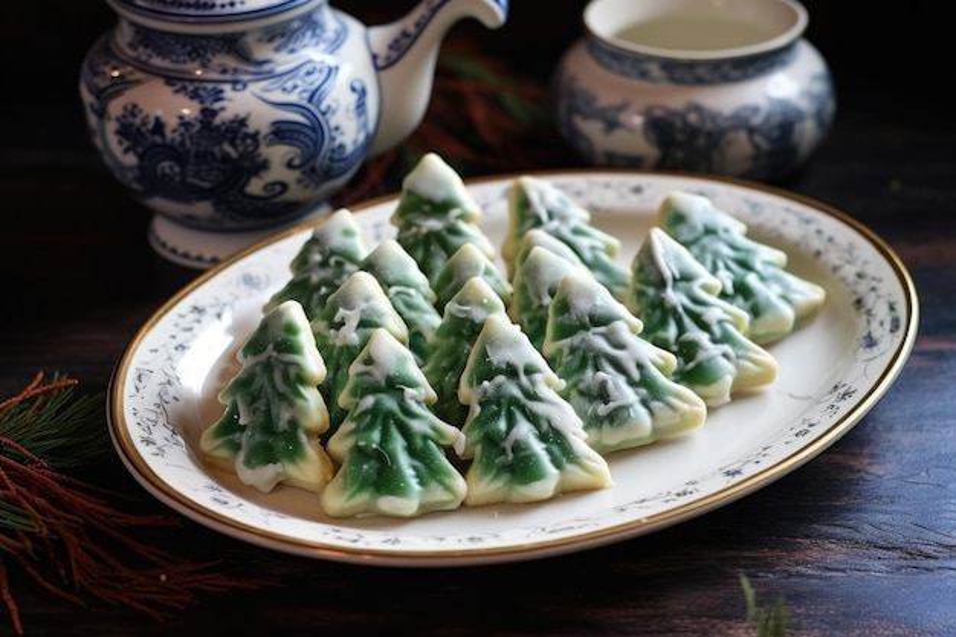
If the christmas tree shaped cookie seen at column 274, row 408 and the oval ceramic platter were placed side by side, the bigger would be the oval ceramic platter.
